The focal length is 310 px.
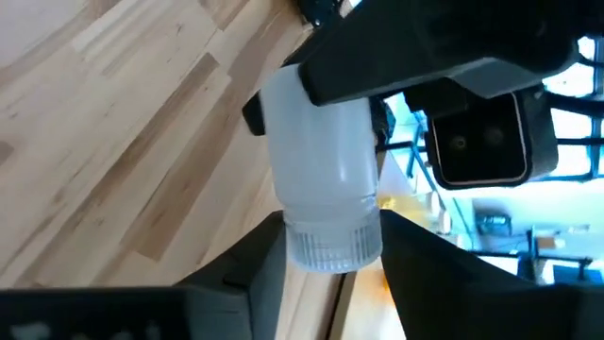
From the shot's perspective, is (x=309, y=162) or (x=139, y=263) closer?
(x=309, y=162)

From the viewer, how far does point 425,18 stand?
0.260 ft

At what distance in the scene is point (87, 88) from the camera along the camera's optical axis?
0.861ft

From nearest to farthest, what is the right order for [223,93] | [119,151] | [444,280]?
1. [444,280]
2. [119,151]
3. [223,93]

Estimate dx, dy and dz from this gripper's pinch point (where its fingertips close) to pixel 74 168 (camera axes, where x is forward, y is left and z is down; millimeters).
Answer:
(141, 205, -20)

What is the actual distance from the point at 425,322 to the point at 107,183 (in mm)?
286

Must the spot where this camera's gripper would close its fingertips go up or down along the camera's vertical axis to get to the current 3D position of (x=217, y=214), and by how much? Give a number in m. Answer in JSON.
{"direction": "down", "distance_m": 0.034}

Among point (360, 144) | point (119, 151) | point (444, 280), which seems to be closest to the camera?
point (444, 280)

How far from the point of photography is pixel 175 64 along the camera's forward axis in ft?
1.09

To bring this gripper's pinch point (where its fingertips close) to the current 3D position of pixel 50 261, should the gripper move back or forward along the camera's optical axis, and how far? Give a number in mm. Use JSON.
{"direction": "forward", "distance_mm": 124}

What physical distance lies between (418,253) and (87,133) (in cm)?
29.0

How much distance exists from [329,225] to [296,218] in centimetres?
1.1

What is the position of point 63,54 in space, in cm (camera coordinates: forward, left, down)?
(25.1, 20.4, -9.7)

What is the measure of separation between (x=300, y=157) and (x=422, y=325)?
5.4 centimetres

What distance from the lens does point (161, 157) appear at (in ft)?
1.02

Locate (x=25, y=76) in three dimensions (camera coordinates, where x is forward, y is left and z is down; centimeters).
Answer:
(23.1, 21.6, -7.2)

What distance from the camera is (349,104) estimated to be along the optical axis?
0.09 metres

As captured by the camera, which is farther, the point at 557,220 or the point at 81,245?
the point at 557,220

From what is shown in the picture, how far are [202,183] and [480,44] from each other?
0.32 metres

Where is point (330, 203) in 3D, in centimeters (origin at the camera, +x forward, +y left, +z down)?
(9.2, -0.7, 1.0)

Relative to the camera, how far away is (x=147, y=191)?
0.30m

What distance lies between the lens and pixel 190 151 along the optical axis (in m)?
0.34

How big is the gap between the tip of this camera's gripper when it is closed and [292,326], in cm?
39.7

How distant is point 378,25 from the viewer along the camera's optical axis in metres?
0.08

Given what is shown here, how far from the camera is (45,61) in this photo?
24.1 centimetres

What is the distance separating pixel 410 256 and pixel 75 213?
0.28 metres

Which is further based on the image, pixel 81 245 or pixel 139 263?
pixel 139 263
